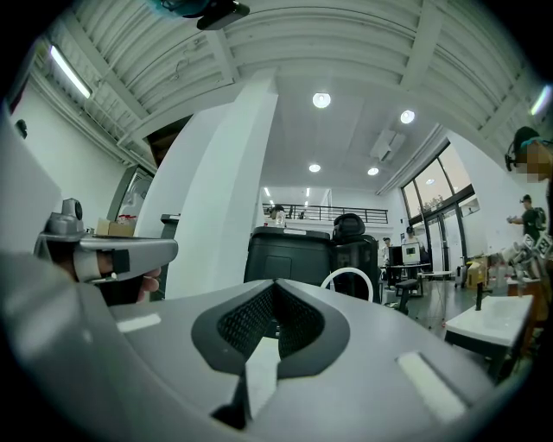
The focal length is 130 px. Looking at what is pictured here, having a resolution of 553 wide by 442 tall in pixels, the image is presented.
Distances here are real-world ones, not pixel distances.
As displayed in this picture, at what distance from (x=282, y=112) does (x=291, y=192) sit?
157.02 inches

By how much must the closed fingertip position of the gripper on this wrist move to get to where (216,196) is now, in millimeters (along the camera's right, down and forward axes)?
(-213, -127, 343)

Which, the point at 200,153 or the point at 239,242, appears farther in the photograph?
the point at 200,153

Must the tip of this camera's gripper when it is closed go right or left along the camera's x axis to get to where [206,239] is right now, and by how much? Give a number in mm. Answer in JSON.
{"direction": "left", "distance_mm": 228}

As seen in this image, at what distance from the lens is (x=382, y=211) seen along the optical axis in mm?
5664

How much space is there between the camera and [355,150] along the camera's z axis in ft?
15.211

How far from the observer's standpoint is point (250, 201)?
2.066 feet

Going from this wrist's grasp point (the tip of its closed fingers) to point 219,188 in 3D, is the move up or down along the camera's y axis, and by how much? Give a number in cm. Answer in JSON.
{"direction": "up", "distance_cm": 15.7}

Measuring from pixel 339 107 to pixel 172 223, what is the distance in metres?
5.271

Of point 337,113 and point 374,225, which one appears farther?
point 374,225

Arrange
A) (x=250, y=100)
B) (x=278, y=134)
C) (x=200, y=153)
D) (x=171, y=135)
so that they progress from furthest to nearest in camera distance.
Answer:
(x=278, y=134)
(x=171, y=135)
(x=200, y=153)
(x=250, y=100)

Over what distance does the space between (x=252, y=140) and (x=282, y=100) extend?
4556 millimetres

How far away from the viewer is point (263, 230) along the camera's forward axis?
0.778 meters

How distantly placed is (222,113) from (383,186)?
24.355 feet

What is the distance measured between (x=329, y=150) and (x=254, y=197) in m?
5.570

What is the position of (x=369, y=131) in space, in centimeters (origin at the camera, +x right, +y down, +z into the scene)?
(348.0, -319.3, 376.7)

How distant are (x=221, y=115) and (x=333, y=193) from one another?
6.239 m

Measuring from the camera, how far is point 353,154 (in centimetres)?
482.7

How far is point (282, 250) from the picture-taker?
77.8 cm

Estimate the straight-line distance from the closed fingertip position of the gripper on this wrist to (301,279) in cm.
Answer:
71.2

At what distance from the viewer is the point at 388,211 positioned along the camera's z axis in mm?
5400

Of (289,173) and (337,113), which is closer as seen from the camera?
(337,113)

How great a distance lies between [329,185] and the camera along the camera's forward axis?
6.718 m

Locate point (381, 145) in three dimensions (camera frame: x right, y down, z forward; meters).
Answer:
(4.095, -2.782, 3.903)

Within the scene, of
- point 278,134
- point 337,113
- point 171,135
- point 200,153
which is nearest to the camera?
point 200,153

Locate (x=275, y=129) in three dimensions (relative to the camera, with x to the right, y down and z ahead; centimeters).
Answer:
(-5.8, -343.7, 461.6)

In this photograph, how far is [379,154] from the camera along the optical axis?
413.7 cm
